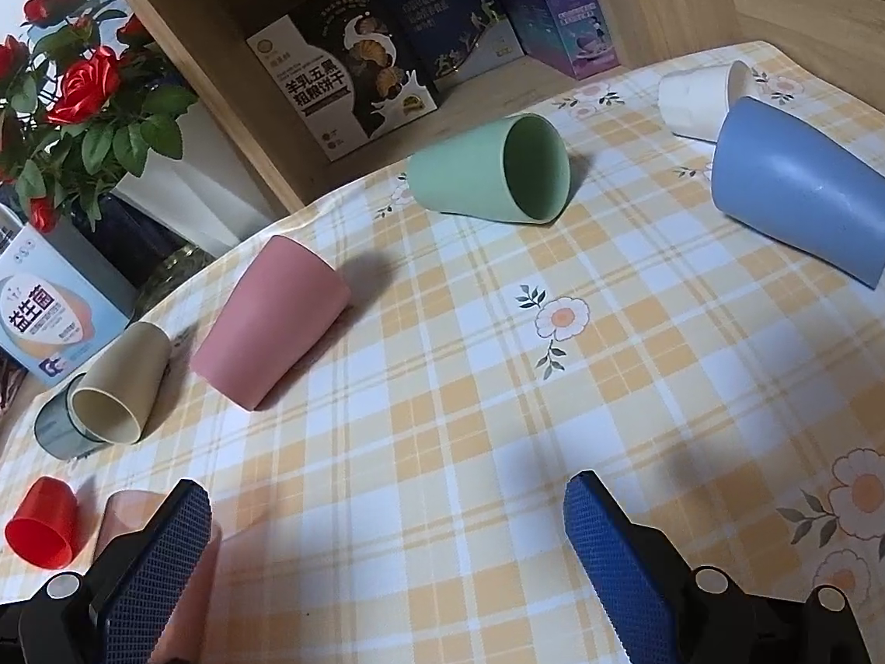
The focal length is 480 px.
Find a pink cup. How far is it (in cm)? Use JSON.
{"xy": [283, 302], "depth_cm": 29.9}
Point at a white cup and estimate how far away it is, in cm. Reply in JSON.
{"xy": [694, 99], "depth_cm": 24.3}
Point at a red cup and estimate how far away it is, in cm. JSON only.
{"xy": [55, 513], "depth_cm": 32.7}
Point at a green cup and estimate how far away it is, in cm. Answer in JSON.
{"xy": [504, 186], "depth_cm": 26.6}
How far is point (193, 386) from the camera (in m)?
0.39
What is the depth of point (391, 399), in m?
0.27
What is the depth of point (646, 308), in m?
0.22
